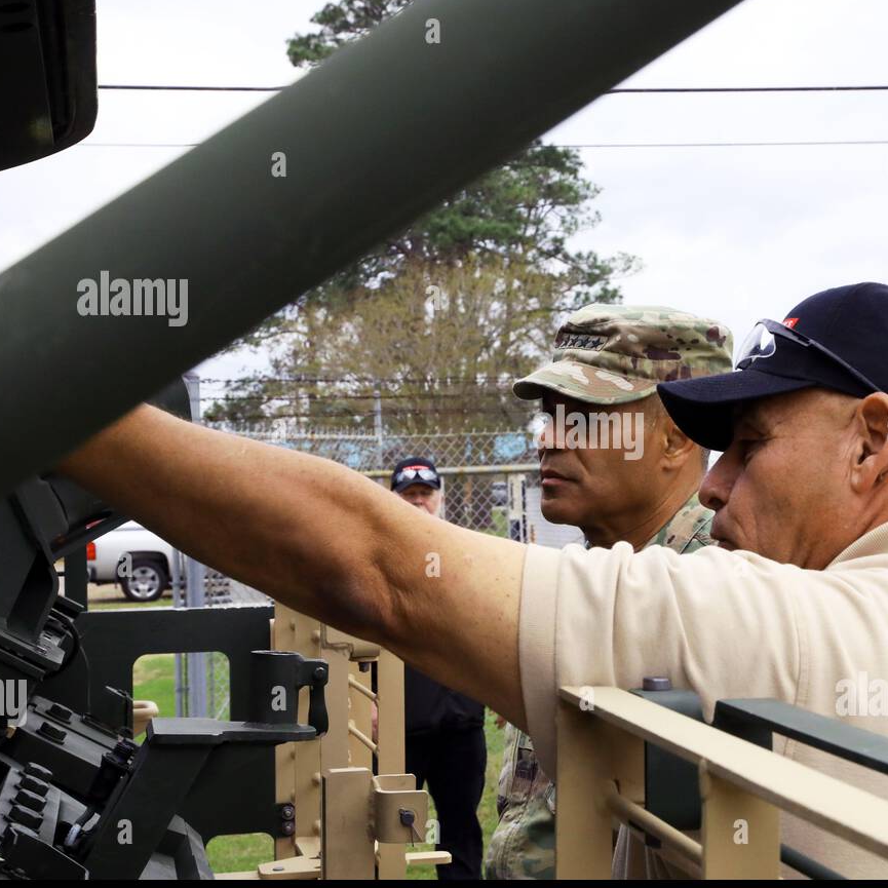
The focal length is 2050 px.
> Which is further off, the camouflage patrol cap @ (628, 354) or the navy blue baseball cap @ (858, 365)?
the camouflage patrol cap
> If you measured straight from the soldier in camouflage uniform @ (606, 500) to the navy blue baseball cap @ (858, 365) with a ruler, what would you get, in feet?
2.1 ft
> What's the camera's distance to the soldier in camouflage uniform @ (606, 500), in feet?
7.4 ft
